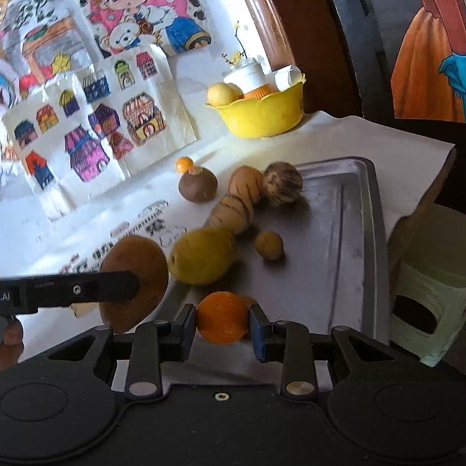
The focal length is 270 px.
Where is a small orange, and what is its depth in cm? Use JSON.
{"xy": [222, 319], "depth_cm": 13.5}
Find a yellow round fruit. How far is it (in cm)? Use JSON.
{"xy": [222, 94], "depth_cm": 44.1}
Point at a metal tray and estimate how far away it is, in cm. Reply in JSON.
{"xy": [331, 279], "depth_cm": 20.8}
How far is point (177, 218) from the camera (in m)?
0.392
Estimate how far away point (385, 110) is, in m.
0.593
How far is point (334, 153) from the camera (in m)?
0.377
